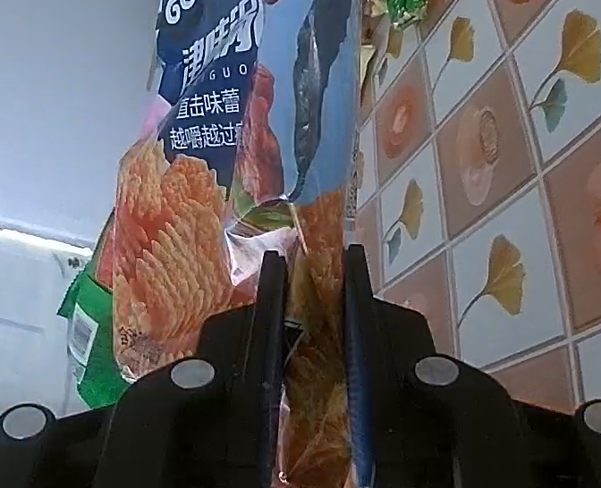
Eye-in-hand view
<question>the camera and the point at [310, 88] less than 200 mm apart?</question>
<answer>Yep</answer>
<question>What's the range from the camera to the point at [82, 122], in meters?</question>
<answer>2.173 m</answer>
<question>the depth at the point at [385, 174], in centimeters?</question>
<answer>49.9 cm</answer>
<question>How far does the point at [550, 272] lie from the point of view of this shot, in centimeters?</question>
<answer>27.6 cm</answer>
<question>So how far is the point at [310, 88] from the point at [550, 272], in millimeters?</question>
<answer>206 mm</answer>
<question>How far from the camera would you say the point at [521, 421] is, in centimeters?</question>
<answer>7.5 cm</answer>
